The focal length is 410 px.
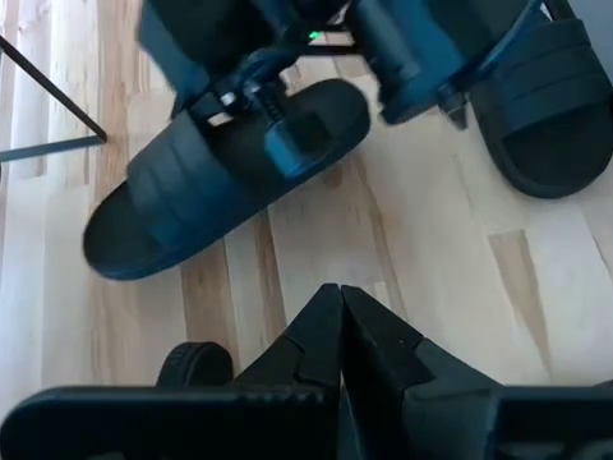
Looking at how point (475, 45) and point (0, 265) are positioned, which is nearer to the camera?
point (475, 45)

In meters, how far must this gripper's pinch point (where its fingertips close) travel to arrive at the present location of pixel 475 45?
0.152

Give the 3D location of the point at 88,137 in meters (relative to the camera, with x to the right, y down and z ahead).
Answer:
(-0.228, -0.097, 0.432)

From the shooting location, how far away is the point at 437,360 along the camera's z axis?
0.065 m

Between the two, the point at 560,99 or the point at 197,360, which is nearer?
the point at 197,360

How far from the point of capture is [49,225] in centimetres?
40.4

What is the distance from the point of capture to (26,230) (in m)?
0.406

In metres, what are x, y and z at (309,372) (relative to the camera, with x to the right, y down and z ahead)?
(0.000, 0.021, 0.061)

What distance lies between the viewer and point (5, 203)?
41.9cm

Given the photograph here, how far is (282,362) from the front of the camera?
2.51 inches

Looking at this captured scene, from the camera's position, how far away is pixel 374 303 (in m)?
0.092

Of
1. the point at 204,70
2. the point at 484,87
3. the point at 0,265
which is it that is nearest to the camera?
the point at 204,70

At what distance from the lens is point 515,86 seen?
1.098 ft

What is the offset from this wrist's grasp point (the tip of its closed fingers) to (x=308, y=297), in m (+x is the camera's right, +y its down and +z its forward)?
(-0.009, 0.037, 0.241)

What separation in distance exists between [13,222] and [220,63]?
32.5 centimetres

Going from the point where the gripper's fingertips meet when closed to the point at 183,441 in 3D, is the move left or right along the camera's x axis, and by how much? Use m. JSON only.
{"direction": "left", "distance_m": 0.021}

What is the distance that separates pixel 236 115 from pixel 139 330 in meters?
0.213

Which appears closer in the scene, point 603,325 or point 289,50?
point 289,50

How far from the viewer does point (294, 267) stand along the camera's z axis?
1.184ft

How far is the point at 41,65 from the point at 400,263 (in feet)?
1.503

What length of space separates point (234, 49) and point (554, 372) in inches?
12.47

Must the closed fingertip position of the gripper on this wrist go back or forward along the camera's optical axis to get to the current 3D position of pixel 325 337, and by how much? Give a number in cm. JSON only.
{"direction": "back", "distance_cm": 3.6}

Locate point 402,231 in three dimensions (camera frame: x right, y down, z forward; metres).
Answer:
(0.084, 0.002, 0.359)

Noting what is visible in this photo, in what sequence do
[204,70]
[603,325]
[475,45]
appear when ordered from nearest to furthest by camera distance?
[475,45] → [204,70] → [603,325]

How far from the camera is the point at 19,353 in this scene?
0.366 meters

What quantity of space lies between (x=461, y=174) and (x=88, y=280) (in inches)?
13.93

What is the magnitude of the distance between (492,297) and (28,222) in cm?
43.7
